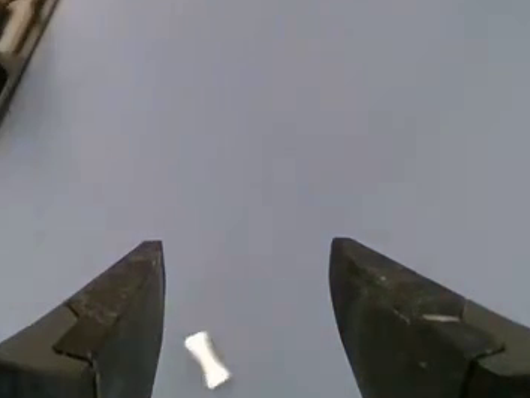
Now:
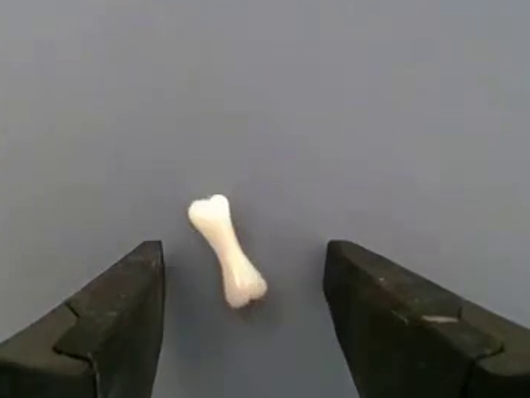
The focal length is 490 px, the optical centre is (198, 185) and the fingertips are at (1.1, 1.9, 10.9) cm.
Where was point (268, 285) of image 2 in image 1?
[230, 374]
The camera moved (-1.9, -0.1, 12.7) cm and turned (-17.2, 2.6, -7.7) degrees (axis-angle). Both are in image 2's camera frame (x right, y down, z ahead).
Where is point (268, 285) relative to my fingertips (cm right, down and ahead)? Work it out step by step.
In image 1: (230, 374)
Lens distortion: small
With the camera's turn undone = (230, 374) rotated by (17.2, -2.6, 7.7) degrees = (192, 220)
Parallax in x = 192 - 268 = -76 px
Pixels from centre = 192 - 198 = -6 px
Depth = (focal length * move right - pixels from centre * move ahead) / parallax = (490 * (-1.9) - (-6) * 12.7) / (-76) = (-931 - (-76.2)) / (-76) = -854.8 / (-76) = 11.2 cm
Right of the camera = (x - centre x) * depth / focal length = (268 - 198) * 11.2 / 490 = 1.6 cm
Down from the camera = (y - centre y) * depth / focal length = (285 - 185) * 11.2 / 490 = 2.3 cm
Offset = (right, down, depth) - fingertips = (1.6, 2.3, 11.2) - (1.1, 1.9, 10.9) = (0.5, 0.4, 0.3) cm
Is that point where the fingertips would close? yes
